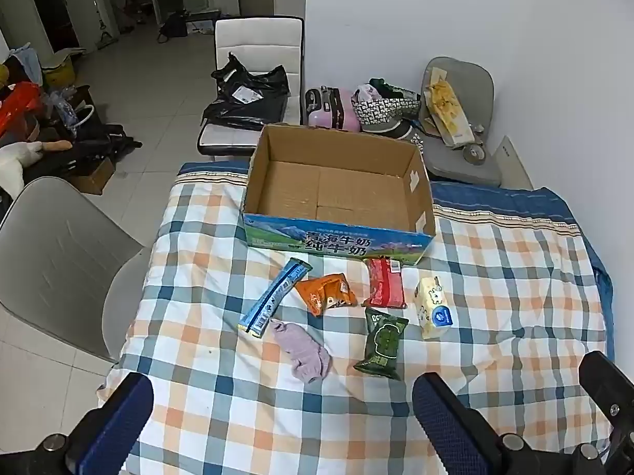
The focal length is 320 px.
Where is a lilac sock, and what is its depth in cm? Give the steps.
Location: (304, 353)
Opposite edges: (289, 322), (318, 379)
Span in pixels = √((318 − 289)² + (379 − 322)²) = 64 px
Actual span ≈ 9.8 cm
Distance from the camera = focal length × actual span / span in pixels = 320 × 9.8 / 64 = 49.0 cm
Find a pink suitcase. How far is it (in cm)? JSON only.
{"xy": [330, 109], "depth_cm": 117.0}
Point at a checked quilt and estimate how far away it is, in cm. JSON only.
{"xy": [330, 427], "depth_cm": 43.2}
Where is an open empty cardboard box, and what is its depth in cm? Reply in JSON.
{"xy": [338, 189], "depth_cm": 65.5}
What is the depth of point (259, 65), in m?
1.178
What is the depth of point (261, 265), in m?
0.566
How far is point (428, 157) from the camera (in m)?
1.151
